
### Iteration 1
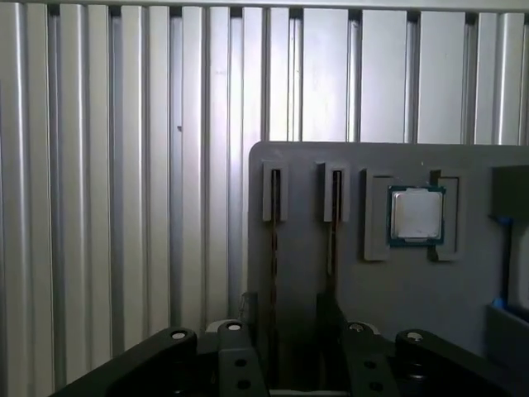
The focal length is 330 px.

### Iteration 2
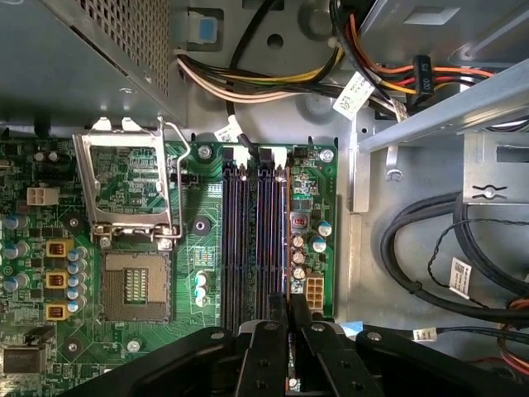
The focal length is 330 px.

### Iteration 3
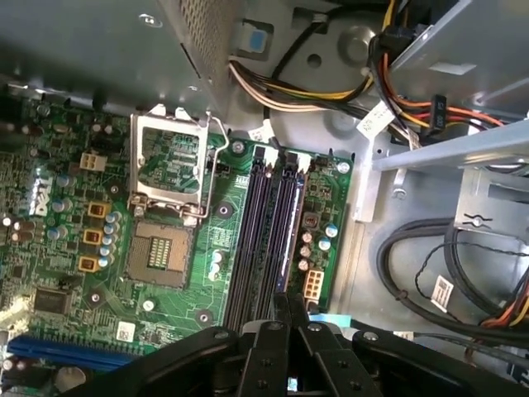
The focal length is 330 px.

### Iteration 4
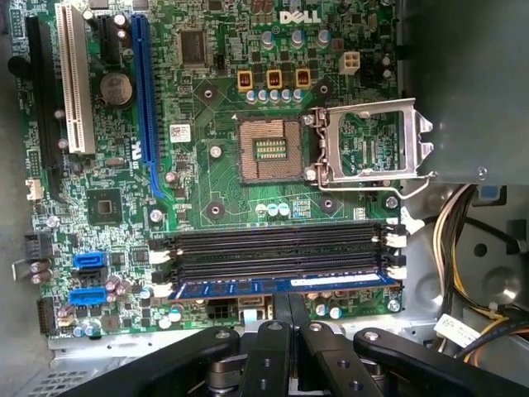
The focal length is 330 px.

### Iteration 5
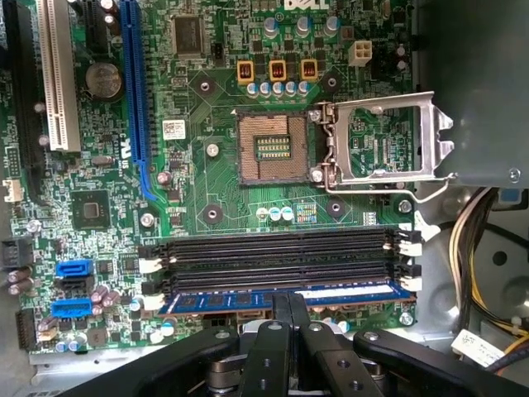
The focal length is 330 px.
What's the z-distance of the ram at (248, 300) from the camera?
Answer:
Approximately 18.3 centimeters
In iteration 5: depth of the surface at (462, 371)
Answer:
Approximately 8.5 centimeters
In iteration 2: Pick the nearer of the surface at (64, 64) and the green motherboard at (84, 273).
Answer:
The surface at (64, 64)
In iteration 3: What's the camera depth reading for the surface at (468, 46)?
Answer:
Approximately 14.2 centimeters
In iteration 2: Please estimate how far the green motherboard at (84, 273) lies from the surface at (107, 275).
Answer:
Approximately 1.5 centimeters
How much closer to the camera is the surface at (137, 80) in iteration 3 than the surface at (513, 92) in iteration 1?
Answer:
6.2 centimeters
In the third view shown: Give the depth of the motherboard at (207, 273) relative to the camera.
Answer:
Approximately 22.3 centimeters
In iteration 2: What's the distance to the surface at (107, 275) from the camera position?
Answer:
Approximately 19.1 centimeters
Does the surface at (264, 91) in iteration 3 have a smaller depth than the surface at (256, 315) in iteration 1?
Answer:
No
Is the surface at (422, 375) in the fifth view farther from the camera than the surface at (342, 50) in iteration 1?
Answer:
No
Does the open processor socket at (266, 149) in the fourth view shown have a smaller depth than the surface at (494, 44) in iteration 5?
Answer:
No
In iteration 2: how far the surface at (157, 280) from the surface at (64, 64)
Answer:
Approximately 12.9 centimeters
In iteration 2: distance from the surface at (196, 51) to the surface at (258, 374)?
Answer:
Approximately 18.5 centimeters
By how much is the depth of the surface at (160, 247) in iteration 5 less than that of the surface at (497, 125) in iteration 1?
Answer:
3.4 centimeters
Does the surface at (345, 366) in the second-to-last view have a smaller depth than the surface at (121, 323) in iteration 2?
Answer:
Yes
